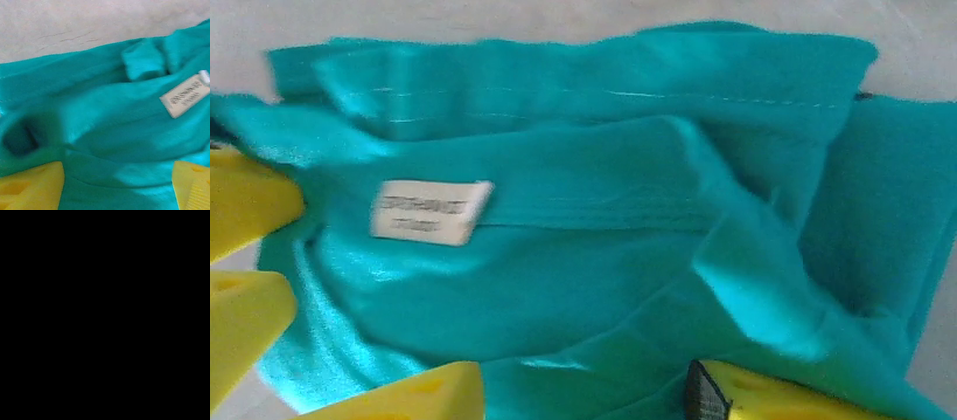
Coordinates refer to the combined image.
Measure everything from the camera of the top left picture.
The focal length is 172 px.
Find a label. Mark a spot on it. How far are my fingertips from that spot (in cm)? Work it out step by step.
Where the fingertips would meet: pixel (117, 170), depth ≈ 9.3 cm
Label: pixel (187, 93), depth ≈ 11.5 cm
Ahead = object depth - fingertip depth = 11.5 - 9.3 = 2.2 cm
Right of the fingertips ≈ 4.7 cm
Down from the fingertips ≈ -4.3 cm
Total distance = √(ahead² + right² + down²) = √(2.2² + 4.7² + (-4.3)²) = 6.7 cm
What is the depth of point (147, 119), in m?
0.106
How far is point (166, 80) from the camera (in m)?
0.109
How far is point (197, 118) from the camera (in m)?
0.116
